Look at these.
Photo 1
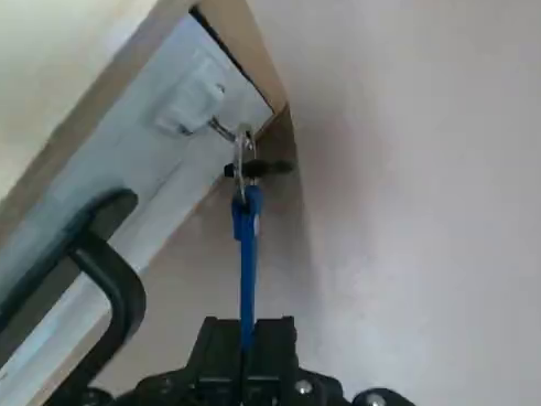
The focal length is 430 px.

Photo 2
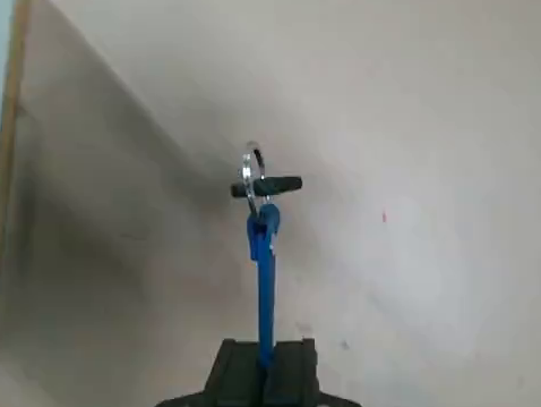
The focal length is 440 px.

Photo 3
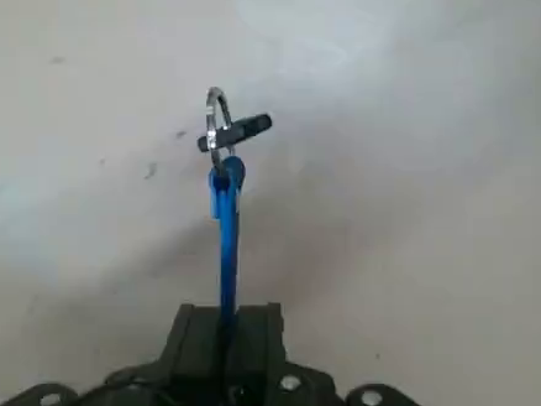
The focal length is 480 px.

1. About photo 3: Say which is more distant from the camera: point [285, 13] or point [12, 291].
Point [12, 291].
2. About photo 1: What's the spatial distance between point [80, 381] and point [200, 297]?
Approx. 6.5 inches.
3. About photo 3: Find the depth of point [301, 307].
Approx. 14.4 inches.
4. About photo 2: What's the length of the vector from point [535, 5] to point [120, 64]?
Approx. 11.9 inches.
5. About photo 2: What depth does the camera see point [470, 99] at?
Approx. 12.3 inches.
